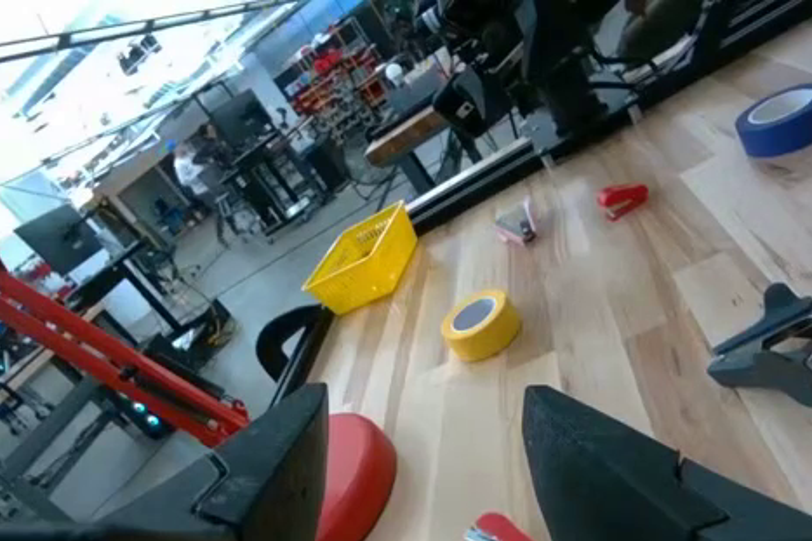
Q: Is the yellow tape roll at 482,320 less than 560mm from where the fingers end?
A: Yes.
Q: What is the depth gap between the gripper fingertips and the blue tape roll at 792,119, along the approach direction only? (in millimeters)
A: 332mm.
Q: Is the blue tape roll at 792,119 leftward or rightward of the gripper?
A: Right.
